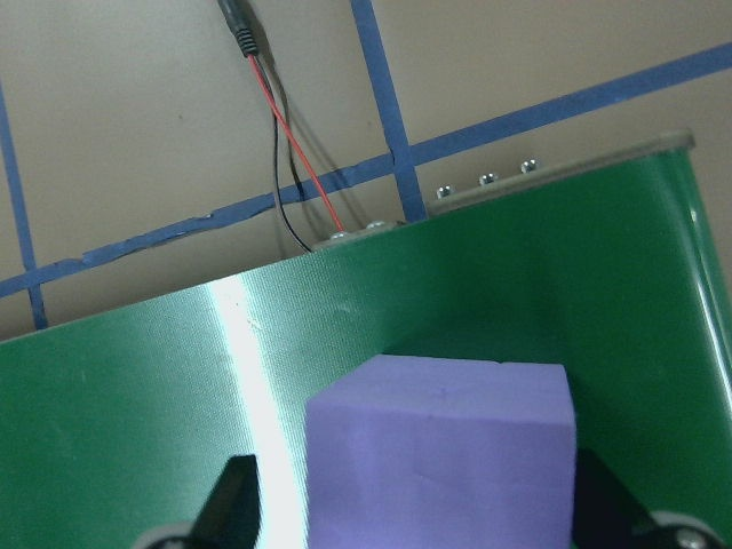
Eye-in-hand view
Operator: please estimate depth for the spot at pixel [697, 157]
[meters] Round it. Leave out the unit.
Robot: 0.21
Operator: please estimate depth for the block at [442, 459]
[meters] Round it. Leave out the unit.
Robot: 0.12
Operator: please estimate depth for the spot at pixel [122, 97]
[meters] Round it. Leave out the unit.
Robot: 0.30
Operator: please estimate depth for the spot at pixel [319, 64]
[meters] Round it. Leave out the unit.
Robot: 0.26
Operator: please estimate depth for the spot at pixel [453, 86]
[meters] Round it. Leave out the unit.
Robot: 0.24
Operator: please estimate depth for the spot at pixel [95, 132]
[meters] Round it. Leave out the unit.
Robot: 0.30
